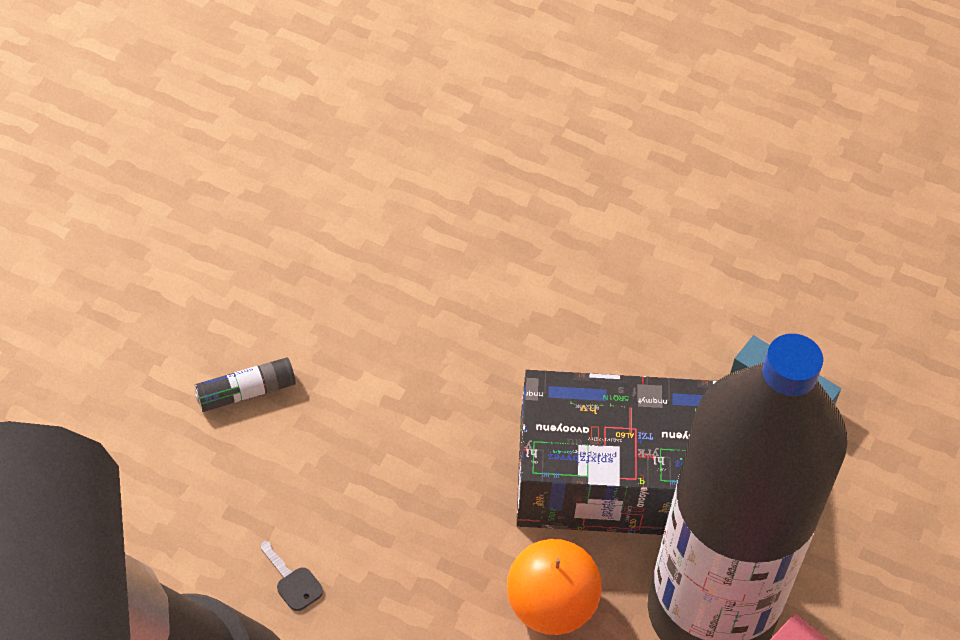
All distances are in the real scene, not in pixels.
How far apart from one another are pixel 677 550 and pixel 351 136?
49.5 centimetres

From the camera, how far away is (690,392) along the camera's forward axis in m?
1.23

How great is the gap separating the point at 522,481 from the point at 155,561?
0.844ft

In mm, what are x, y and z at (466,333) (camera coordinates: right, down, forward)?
(-10, 10, 1331)

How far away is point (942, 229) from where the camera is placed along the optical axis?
140.3cm

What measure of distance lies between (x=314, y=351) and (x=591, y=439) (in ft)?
0.77

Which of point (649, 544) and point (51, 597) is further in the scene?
point (649, 544)

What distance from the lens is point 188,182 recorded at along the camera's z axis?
1.40 metres

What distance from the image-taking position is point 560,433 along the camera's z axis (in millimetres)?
1209

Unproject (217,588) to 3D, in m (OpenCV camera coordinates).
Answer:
(-0.177, 0.181, 1.206)

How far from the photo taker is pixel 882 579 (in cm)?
122.8

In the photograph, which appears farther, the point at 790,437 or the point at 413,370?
the point at 413,370

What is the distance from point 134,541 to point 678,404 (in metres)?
0.39

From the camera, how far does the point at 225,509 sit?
48.82 inches

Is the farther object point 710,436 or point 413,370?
point 413,370

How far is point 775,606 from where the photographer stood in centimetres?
112.9

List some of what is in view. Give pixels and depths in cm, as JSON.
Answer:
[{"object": "box", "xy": [602, 449], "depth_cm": 120.3}, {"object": "battery", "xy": [244, 384], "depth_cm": 127.5}]

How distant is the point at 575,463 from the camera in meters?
1.20
